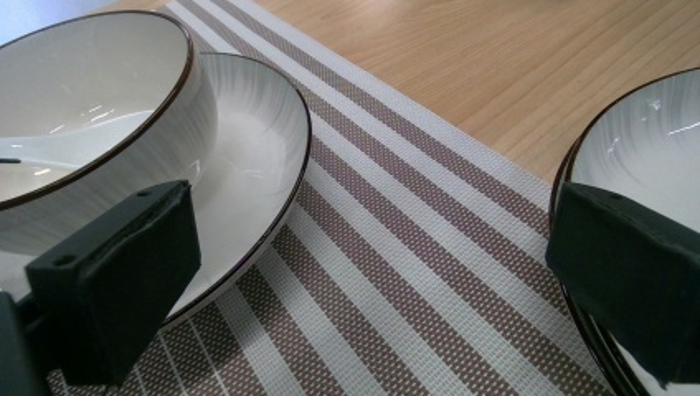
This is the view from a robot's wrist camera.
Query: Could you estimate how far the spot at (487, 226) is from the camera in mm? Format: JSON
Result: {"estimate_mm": 158}
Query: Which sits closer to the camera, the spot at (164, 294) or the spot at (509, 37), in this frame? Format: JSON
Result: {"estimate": "spot at (164, 294)"}
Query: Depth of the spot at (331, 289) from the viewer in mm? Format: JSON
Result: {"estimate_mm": 150}
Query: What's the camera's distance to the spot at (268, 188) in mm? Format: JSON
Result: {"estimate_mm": 178}
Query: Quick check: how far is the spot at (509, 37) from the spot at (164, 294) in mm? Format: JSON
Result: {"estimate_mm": 254}
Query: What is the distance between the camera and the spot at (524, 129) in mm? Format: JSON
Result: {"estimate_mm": 189}
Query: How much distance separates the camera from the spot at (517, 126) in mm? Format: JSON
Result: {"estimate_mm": 191}
